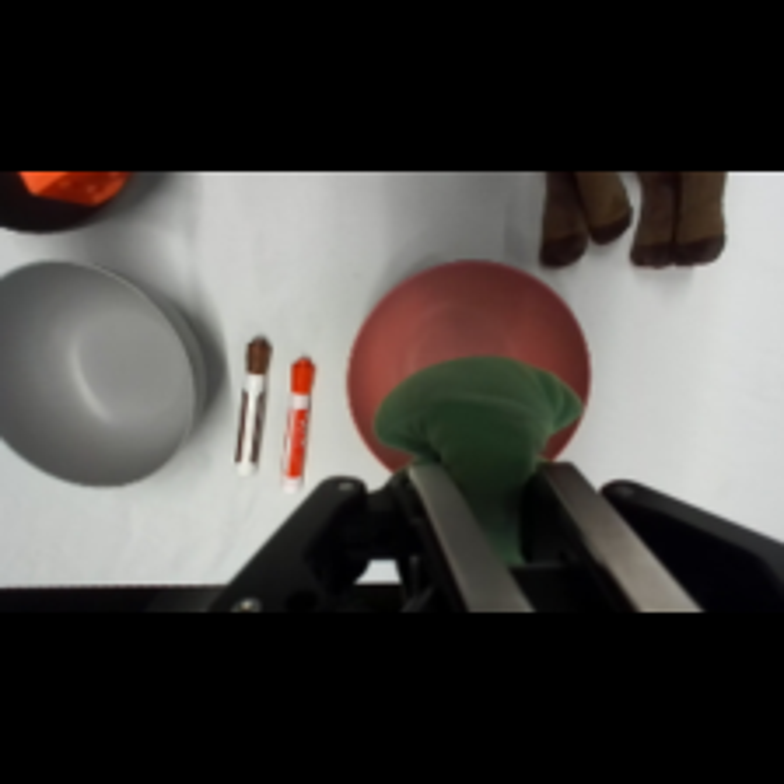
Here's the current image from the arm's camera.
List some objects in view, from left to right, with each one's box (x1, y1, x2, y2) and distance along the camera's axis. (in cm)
1. gray bowl: [0, 262, 206, 486]; 37.7 cm
2. brown marker: [234, 340, 273, 476]; 37.9 cm
3. red marker: [284, 360, 315, 494]; 37.2 cm
4. red bowl: [350, 262, 592, 472]; 34.3 cm
5. brown sock: [542, 172, 634, 266]; 30.6 cm
6. brown sock: [634, 172, 679, 270]; 31.0 cm
7. brown sock: [676, 172, 728, 266]; 28.3 cm

